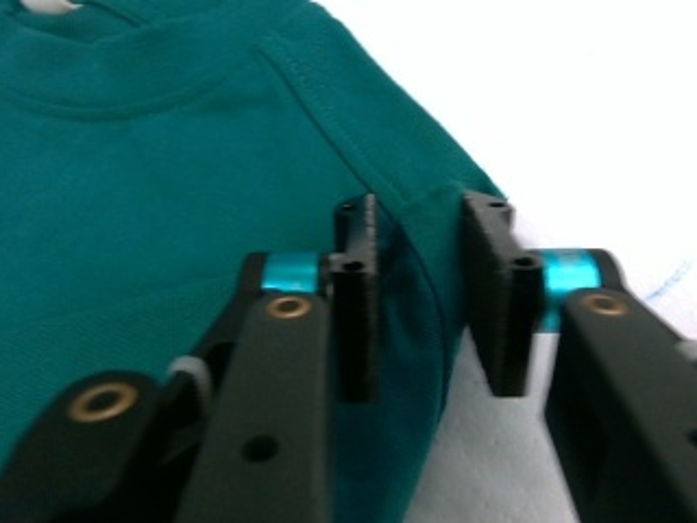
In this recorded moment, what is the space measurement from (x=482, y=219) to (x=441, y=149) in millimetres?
31

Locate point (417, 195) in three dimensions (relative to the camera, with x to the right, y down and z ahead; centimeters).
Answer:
(1.6, -1.6, 11.2)

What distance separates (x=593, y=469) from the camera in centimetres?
6.2

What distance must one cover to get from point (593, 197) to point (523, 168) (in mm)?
19

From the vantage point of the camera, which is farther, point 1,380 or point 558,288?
point 1,380

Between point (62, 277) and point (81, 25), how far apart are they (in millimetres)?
99

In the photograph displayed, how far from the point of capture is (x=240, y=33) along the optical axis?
0.15m

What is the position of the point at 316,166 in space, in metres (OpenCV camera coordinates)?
(-0.008, -0.025, 0.124)

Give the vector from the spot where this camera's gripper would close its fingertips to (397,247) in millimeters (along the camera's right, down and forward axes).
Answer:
(-5, -12, -6)

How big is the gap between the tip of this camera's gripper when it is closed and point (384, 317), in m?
0.01

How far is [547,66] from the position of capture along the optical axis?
0.14m

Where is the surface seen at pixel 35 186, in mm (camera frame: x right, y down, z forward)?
(-85, -20, 134)

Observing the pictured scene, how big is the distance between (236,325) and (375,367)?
2.6 cm

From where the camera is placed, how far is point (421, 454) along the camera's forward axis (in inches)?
3.61

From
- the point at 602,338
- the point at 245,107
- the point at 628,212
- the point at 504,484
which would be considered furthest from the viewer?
the point at 245,107

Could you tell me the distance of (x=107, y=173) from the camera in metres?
0.13

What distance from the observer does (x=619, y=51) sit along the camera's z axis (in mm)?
135

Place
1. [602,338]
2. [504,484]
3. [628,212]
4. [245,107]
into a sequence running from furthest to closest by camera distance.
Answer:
[245,107] > [628,212] > [504,484] > [602,338]

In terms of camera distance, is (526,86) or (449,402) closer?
(449,402)

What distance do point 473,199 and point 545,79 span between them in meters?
0.06

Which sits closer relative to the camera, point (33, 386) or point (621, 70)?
point (33, 386)

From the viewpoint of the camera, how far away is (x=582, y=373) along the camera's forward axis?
0.215 ft

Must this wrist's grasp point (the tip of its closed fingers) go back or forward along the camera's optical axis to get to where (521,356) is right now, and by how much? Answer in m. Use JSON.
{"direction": "back", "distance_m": 0.029}

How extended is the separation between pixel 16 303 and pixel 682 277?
15.7 cm

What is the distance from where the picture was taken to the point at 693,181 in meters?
0.12

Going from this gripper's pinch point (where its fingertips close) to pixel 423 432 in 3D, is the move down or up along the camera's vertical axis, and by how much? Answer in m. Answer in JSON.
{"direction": "down", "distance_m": 0.025}

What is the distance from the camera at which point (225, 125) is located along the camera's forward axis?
5.42 inches
